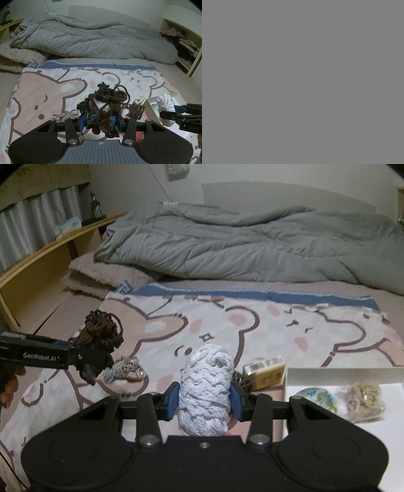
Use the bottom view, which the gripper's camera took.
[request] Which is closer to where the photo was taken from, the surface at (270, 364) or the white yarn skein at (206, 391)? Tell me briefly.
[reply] The white yarn skein at (206, 391) is nearer.
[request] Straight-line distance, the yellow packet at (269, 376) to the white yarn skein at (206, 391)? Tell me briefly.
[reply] Estimated: 8.3 inches.
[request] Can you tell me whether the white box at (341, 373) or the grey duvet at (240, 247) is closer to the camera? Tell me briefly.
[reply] It looks like the white box is nearer.
